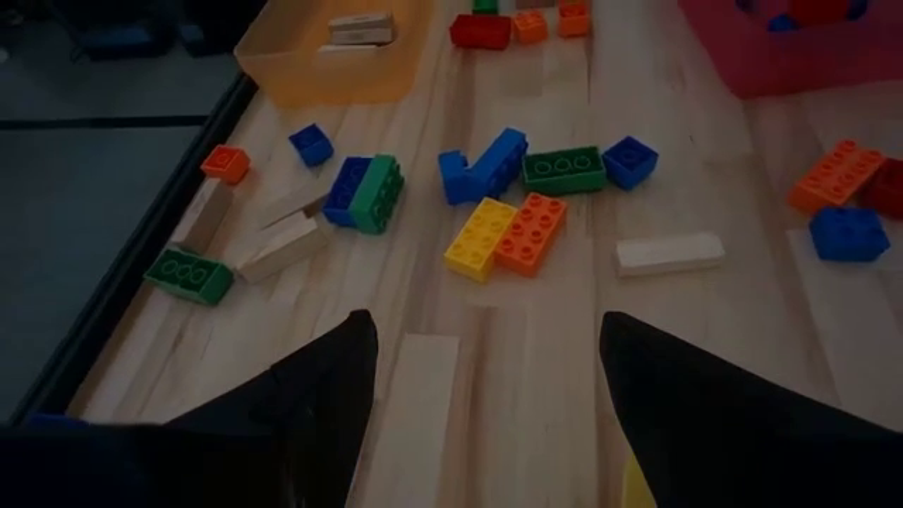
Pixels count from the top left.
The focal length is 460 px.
When the green block at column 566, row 171 is pulled away from the blue block at column 844, row 227, which side of the green block at column 566, row 171 goes last, right or left? Right.
Would moving the gripper right in the camera's view bring it closer to the blue block at column 844, row 227? Yes.
